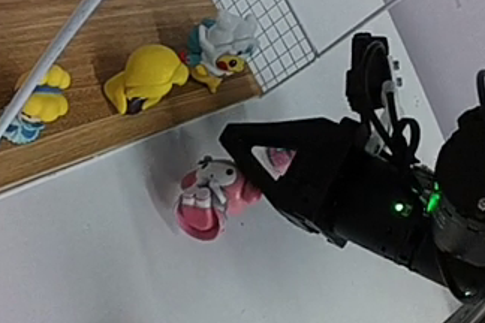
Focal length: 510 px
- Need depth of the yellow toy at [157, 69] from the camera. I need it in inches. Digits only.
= 12.3
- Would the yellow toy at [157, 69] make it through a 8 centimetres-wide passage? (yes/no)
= yes
